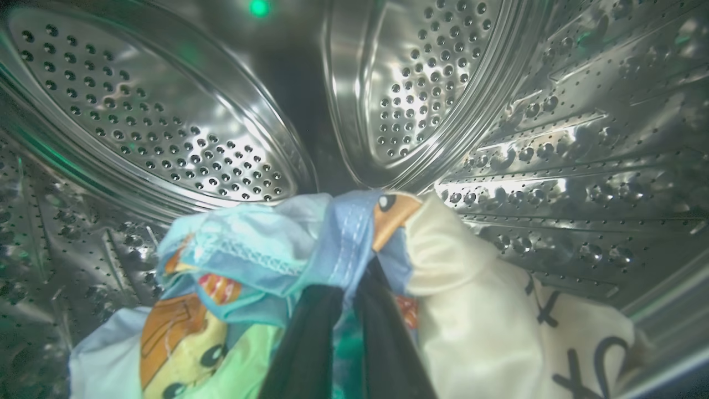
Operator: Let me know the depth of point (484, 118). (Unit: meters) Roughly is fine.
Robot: Around 0.26m.
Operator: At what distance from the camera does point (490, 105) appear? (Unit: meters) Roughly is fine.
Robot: Around 0.26m.
